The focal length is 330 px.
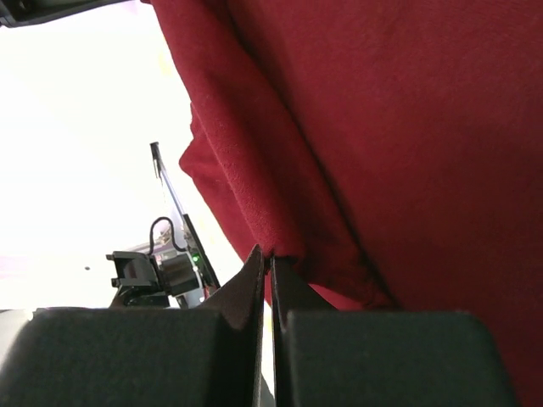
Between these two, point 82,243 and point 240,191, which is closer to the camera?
point 240,191

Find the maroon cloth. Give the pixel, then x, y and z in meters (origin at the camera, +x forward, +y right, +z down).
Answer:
(382, 127), at (0.115, 0.038, -0.028)

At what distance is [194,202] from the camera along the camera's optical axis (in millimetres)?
483

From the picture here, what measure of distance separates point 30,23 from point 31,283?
330 mm

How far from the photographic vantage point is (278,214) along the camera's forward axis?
13.6 cm

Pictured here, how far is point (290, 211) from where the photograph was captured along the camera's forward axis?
0.145 meters

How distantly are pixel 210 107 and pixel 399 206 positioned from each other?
0.099 metres

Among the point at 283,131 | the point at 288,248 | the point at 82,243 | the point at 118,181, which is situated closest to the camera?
the point at 288,248

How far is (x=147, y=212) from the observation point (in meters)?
0.819

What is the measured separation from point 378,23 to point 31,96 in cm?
61.8

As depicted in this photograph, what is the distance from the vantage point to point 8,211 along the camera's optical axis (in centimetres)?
66.1

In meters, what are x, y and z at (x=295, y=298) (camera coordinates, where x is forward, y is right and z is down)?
(0.085, 0.006, 0.023)

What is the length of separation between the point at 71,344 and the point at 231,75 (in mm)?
157

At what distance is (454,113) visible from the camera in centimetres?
9.1

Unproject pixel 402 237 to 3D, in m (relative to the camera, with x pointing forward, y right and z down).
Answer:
(0.119, 0.047, 0.011)

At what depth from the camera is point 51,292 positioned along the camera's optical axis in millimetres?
419

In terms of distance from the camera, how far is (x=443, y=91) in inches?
3.62

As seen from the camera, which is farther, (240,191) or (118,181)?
(118,181)
